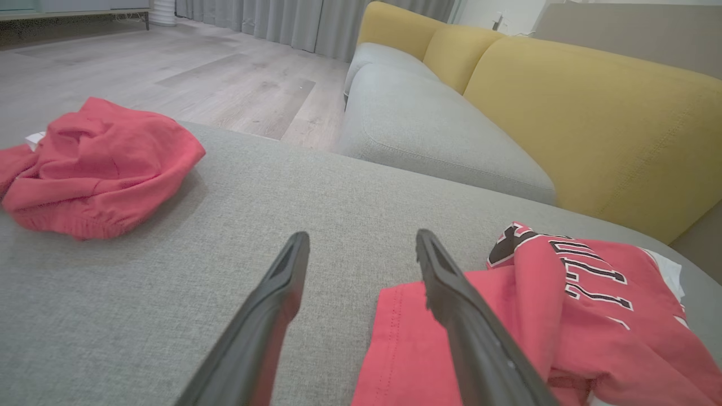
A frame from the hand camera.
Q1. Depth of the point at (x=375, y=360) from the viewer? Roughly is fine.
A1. 17 cm

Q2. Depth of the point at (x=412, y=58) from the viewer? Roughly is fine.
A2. 226 cm

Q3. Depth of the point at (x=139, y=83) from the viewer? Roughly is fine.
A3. 136 cm

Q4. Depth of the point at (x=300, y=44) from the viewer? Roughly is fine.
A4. 330 cm

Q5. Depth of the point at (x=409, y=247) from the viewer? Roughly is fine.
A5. 28 cm

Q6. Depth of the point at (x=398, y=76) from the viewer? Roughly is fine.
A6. 124 cm

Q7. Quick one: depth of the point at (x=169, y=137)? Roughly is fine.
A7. 24 cm

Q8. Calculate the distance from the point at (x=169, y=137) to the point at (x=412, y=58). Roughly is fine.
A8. 244 cm

